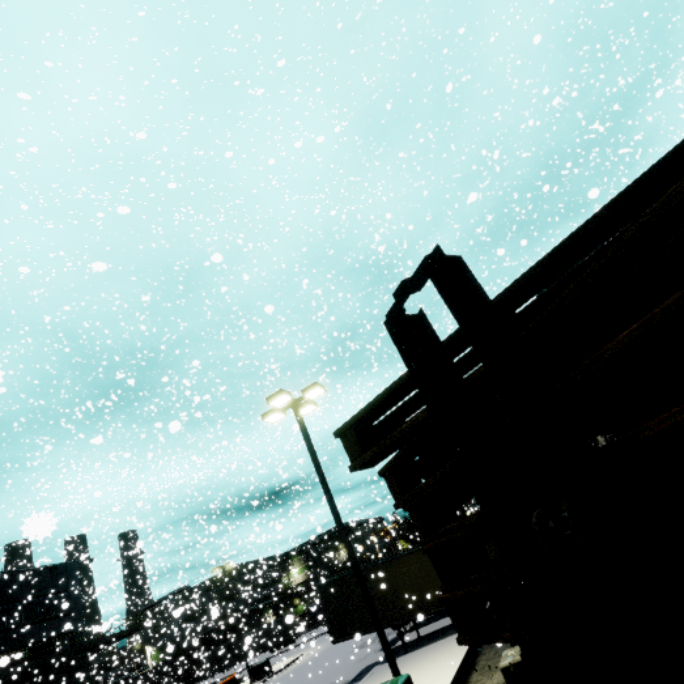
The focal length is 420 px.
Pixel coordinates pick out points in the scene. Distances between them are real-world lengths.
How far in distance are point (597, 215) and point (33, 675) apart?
45.2m

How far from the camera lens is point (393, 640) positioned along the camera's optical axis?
24034 mm

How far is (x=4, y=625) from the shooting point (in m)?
31.0

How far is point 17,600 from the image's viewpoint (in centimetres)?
3243

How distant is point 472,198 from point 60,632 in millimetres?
45611

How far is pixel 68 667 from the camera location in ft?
106

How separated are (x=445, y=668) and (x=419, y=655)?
12.8ft

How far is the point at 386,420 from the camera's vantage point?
223 centimetres

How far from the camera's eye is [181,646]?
250 ft

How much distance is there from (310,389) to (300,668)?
2812cm

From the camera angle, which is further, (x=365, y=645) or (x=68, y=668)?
(x=68, y=668)

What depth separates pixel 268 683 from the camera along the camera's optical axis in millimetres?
30468

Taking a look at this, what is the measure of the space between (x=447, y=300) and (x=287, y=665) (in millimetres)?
43276

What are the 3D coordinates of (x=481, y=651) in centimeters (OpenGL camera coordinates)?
(537, -1188, -1487)

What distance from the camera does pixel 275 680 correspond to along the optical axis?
30220mm

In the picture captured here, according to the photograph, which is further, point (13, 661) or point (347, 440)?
point (13, 661)

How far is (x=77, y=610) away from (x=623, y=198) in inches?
1863

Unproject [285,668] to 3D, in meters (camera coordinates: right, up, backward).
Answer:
(-4.64, -27.49, -33.34)

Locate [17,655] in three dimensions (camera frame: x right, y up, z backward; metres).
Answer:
(-8.38, -8.19, -10.71)

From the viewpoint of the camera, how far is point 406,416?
229 centimetres

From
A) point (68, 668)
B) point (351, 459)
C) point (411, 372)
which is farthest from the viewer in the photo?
point (68, 668)

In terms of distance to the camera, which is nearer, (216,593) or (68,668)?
(68,668)

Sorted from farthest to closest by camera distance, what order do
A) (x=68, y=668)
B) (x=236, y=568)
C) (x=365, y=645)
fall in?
(x=236, y=568) → (x=68, y=668) → (x=365, y=645)
